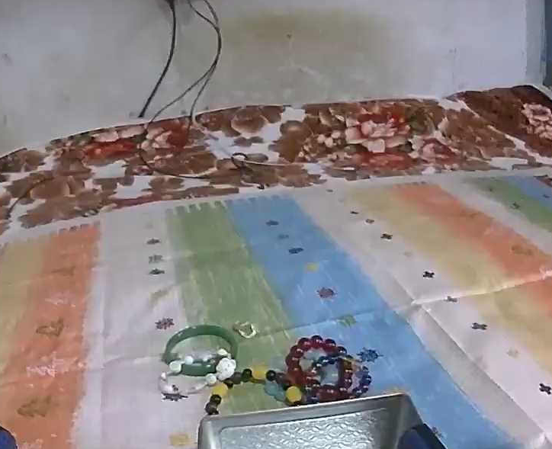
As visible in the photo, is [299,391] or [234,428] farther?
[299,391]

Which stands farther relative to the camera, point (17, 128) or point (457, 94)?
point (457, 94)

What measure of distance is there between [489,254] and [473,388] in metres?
0.30

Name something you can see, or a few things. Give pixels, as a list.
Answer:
- green bangle (200, 341)
- small gold ring (244, 330)
- yellow-and-dark bead bracelet (246, 375)
- white bead bracelet (190, 380)

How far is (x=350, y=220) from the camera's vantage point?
2.473ft

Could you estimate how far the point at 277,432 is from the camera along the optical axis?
288 mm

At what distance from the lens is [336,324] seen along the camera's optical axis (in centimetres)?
49.0

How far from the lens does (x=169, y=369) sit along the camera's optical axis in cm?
42.6

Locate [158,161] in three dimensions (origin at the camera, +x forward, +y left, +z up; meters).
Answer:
(1.062, 0.269, 0.151)

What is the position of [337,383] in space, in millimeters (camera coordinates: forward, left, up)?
(404, -58, -141)

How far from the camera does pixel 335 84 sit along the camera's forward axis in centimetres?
129.6

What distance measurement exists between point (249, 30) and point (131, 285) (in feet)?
2.86

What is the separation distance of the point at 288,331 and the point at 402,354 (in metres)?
0.12

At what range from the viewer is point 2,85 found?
1.08 m

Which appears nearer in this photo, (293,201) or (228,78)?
(293,201)

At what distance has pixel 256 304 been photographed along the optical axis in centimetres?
52.9

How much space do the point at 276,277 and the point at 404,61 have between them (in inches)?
39.12

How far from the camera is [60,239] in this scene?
28.97 inches
